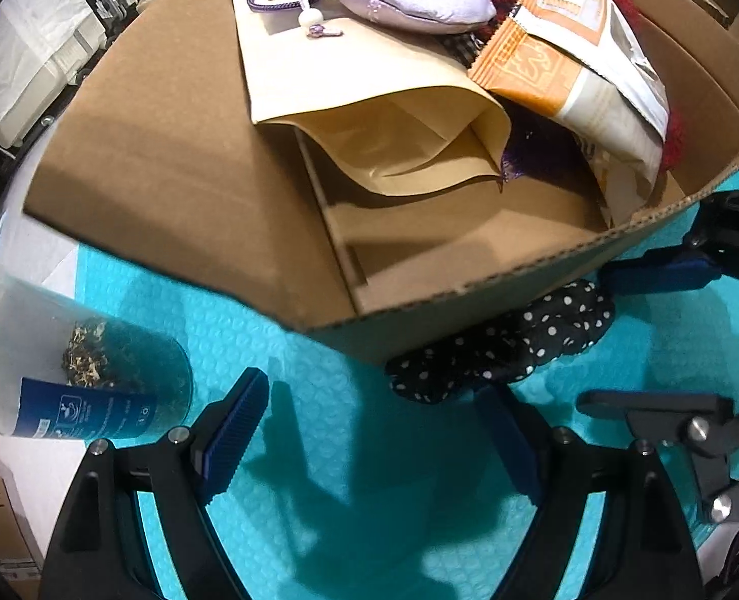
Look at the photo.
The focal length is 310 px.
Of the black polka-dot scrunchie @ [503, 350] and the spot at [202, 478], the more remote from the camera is the black polka-dot scrunchie @ [503, 350].
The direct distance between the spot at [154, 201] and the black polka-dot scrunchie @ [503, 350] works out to 4.4 inches.
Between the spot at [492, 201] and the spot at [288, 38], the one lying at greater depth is the spot at [492, 201].
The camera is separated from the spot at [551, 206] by 5.2 inches.
